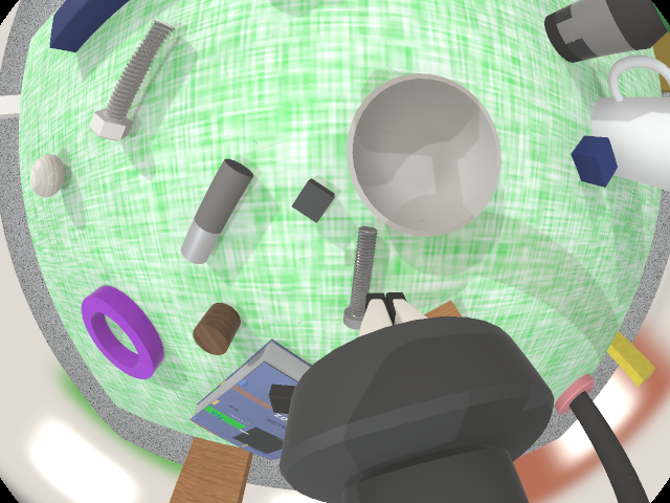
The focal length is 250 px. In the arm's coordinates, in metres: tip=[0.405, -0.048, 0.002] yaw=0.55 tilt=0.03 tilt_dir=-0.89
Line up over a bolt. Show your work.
Bolt: pixel (361, 277)
Where the gripper would land: (374, 271)
Offset right in the picture ≈ -0.010 m
Offset up in the picture ≈ 0.003 m
Picture right, in the arm's axes = (cos(yaw), sin(yaw)) = (cos(0.55), sin(0.55)) = (0.853, 0.523)
Picture up, in the arm's axes = (-sin(yaw), cos(yaw)) = (-0.523, 0.853)
Move = offset right · picture right + offset up · picture up = -0.010 · (0.853, 0.523) + 0.003 · (-0.523, 0.853) = (-0.010, -0.003) m
Target = tip + move = (0.405, -0.048) + (-0.010, -0.003) = (0.395, -0.051) m
Distance to move = √((-0.010)² + (-0.003)²) = 0.010 m
Already lined up (within 0.02 m)? 0.010 < 0.02, so yes
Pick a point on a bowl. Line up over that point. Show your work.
Bowl: pixel (423, 154)
Where the gripper would land: (374, 271)
Offset right in the picture ≈ 0.026 m
Offset up in the picture ≈ 0.079 m
Picture right, in the arm's axes = (cos(yaw), sin(yaw)) = (cos(0.55), sin(0.55)) = (0.853, 0.523)
Picture up, in the arm's axes = (-sin(yaw), cos(yaw)) = (-0.523, 0.853)
Move = offset right · picture right + offset up · picture up = 0.026 · (0.853, 0.523) + 0.079 · (-0.523, 0.853) = (-0.019, 0.081) m
Target = tip + move = (0.405, -0.048) + (-0.019, 0.081) = (0.386, 0.033) m
Distance to move = √((-0.019)² + 0.081²) = 0.083 m
Already lined up (within 0.02 m)? 0.083 ≥ 0.02, so no
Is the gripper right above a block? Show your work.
Block: pixel (313, 200)
Where the gripper would land: (374, 271)
Offset right in the picture ≈ -0.039 m
Offset up in the picture ≈ 0.052 m
Picture right, in the arm's axes = (cos(yaw), sin(yaw)) = (cos(0.55), sin(0.55)) = (0.853, 0.523)
Picture up, in the arm's axes = (-sin(yaw), cos(yaw)) = (-0.523, 0.853)
Move = offset right · picture right + offset up · picture up = -0.039 · (0.853, 0.523) + 0.052 · (-0.523, 0.853) = (-0.060, 0.024) m
Target = tip + move = (0.405, -0.048) + (-0.060, 0.024) = (0.345, -0.024) m
Distance to move = √((-0.060)² + 0.024²) = 0.065 m
Lined up (within 0.02 m)? 0.065 ≥ 0.02, so no
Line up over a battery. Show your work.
Battery: pixel (216, 210)
Where the gripper would land: (374, 271)
Offset right in the picture ≈ -0.097 m
Offset up in the picture ≈ 0.049 m
Picture right, in the arm's axes = (cos(yaw), sin(yaw)) = (cos(0.55), sin(0.55)) = (0.853, 0.523)
Picture up, in the arm's axes = (-sin(yaw), cos(yaw)) = (-0.523, 0.853)
Move = offset right · picture right + offset up · picture up = -0.097 · (0.853, 0.523) + 0.049 · (-0.523, 0.853) = (-0.108, -0.009) m
Target = tip + move = (0.405, -0.048) + (-0.108, -0.009) = (0.297, -0.057) m
Distance to move = √((-0.108)² + (-0.009)²) = 0.108 m
Already lined up (within 0.02 m)? 0.108 ≥ 0.02, so no
